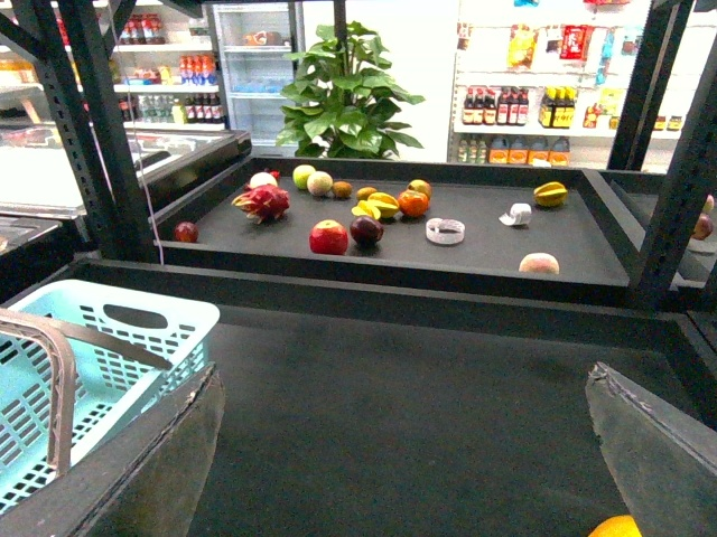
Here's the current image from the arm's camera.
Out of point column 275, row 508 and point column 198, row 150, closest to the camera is point column 275, row 508.
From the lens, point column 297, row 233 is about 1216 mm away.
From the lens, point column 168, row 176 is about 1251 mm away.
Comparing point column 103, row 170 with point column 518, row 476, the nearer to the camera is point column 518, row 476.
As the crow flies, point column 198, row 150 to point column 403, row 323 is 976 mm.
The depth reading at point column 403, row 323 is 864 mm.
